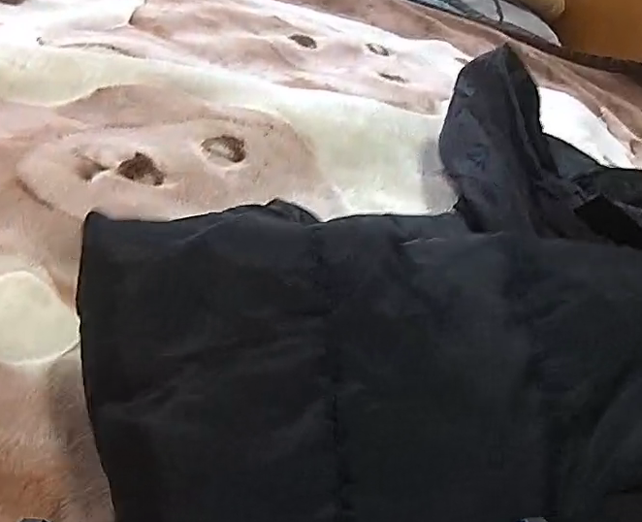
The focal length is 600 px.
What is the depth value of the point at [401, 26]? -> 92.3 cm.
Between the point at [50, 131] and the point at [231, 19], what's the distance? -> 36.6 cm.
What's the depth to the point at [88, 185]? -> 37.5 cm.
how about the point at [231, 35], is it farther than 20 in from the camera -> Yes.
